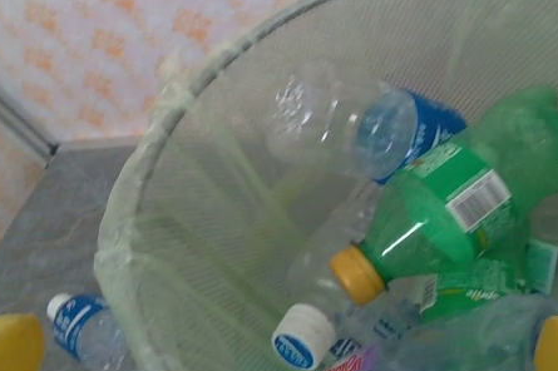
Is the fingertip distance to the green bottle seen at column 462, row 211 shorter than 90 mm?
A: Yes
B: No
B
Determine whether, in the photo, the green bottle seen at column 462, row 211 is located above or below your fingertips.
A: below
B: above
B
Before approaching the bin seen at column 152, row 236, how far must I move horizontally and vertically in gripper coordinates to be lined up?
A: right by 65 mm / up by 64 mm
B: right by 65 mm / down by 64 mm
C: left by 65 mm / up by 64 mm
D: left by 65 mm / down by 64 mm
D
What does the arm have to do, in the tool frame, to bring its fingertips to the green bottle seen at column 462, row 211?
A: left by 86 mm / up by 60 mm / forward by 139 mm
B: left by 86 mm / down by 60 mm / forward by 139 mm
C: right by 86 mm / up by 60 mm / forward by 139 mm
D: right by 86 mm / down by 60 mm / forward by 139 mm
D
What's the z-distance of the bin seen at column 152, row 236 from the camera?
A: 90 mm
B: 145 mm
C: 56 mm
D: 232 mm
D
